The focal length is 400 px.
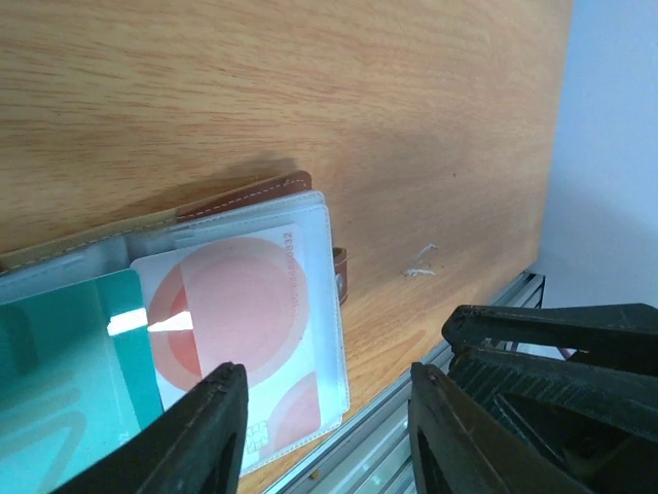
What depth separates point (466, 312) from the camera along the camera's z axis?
146mm

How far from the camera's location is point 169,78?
0.384ft

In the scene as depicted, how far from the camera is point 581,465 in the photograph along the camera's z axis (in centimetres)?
13.3

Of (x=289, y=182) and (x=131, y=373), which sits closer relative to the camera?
(x=131, y=373)

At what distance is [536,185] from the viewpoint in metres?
0.48

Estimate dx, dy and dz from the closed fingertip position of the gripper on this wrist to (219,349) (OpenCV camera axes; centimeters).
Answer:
(-3.5, 0.0, 3.3)

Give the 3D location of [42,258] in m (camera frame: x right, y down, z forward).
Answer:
(-0.070, 0.004, 0.098)

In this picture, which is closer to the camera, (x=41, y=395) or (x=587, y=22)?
(x=41, y=395)

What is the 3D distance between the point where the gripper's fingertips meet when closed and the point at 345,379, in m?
0.07

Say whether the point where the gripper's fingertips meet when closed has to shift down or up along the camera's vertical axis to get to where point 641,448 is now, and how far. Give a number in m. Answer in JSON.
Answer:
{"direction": "down", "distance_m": 0.027}

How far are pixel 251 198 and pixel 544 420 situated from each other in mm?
128

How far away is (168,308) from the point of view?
0.382ft

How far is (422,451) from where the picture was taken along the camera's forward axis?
0.295ft

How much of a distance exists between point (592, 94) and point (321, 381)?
1.829ft

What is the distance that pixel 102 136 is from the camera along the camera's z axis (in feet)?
0.35

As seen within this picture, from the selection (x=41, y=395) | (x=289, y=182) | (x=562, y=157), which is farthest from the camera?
(x=562, y=157)

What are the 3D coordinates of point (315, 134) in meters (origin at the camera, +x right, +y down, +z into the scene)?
(-0.004, -0.046, 0.169)

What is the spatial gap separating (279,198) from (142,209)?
4.3 cm

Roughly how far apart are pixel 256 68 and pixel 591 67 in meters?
0.55

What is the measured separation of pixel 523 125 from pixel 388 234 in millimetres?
264

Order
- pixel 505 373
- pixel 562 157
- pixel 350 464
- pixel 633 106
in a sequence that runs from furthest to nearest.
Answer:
pixel 562 157, pixel 633 106, pixel 350 464, pixel 505 373

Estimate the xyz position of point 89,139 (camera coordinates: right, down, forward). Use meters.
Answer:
(-0.061, -0.027, 0.104)

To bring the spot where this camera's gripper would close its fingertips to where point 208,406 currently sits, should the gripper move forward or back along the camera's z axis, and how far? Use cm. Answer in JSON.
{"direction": "back", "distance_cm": 2.2}

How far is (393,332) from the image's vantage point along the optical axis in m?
0.26

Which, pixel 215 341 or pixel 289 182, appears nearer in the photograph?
pixel 215 341

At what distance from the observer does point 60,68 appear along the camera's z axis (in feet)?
0.32

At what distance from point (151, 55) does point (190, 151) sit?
0.094ft
